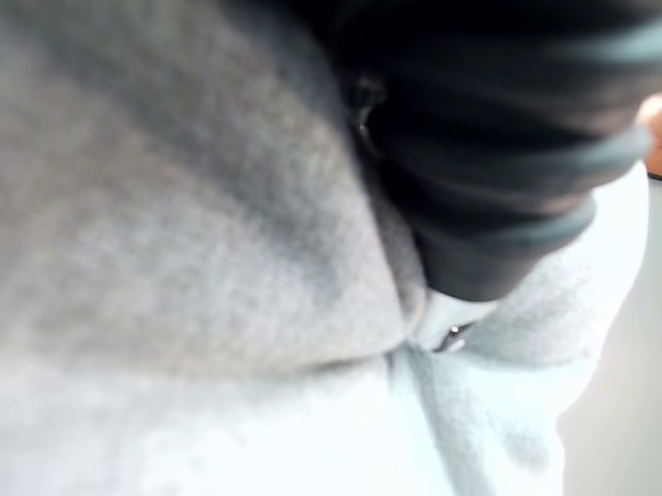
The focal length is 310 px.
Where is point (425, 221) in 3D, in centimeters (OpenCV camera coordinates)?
(1.8, -0.8, 6.5)

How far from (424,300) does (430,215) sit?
2.1cm

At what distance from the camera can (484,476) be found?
95 millimetres

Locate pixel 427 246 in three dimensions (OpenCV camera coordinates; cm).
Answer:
(2.0, -0.3, 7.0)

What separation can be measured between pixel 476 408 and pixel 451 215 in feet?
0.22

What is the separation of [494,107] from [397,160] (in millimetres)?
19

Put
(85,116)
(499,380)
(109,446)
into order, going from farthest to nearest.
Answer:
(499,380) > (85,116) > (109,446)

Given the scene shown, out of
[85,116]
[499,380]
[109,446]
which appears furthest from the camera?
[499,380]

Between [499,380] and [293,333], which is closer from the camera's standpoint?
[293,333]

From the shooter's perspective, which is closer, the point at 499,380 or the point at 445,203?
the point at 445,203

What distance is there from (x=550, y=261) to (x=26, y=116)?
124mm

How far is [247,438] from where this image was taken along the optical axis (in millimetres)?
60

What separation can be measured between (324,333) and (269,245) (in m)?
0.02

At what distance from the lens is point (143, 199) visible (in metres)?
0.05

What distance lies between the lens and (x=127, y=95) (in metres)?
0.07

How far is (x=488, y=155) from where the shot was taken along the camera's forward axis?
0.05 metres

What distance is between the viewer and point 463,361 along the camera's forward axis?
0.10m

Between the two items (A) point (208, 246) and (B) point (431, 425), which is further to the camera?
(B) point (431, 425)

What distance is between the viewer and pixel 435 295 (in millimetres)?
73

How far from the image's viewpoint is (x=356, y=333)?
0.07 metres

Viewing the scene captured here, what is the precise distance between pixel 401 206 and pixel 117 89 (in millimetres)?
69

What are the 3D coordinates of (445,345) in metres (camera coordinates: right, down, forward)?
(0.028, 0.023, 0.083)

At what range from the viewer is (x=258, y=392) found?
0.06 metres
